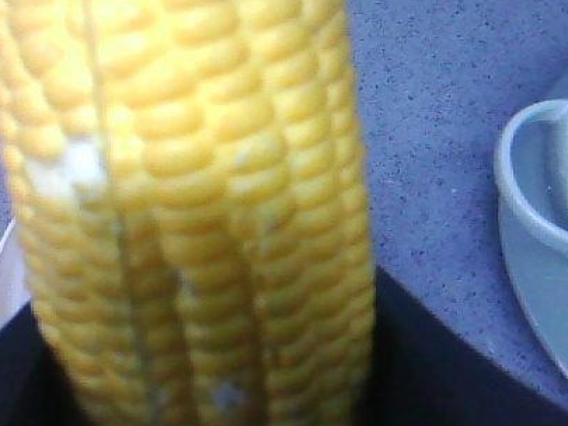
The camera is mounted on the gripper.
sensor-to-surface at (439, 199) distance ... 432 mm.
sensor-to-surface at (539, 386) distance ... 387 mm.
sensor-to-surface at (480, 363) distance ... 88 mm.
